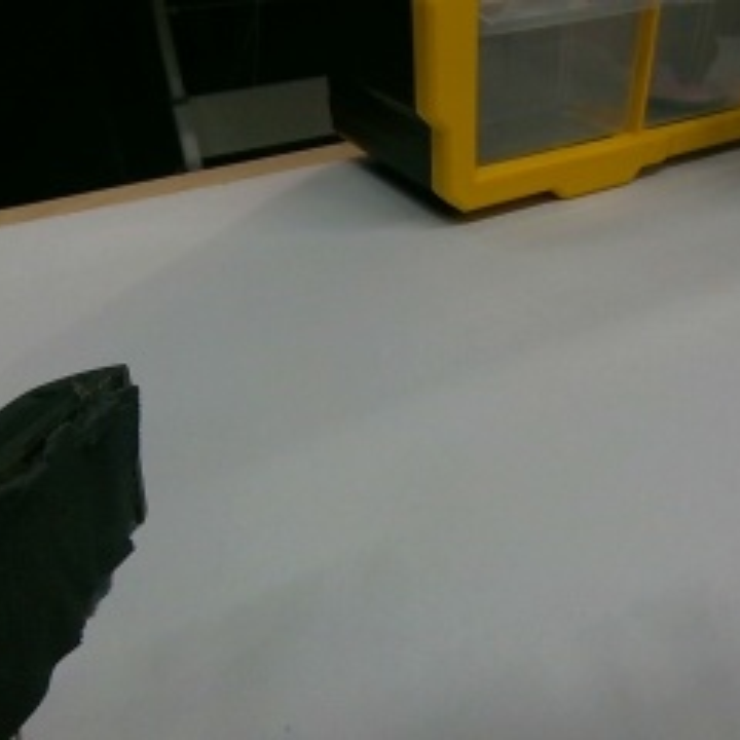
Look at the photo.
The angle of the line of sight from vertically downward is 55°.
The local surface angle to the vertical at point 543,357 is 90°.
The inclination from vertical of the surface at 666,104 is 3°.
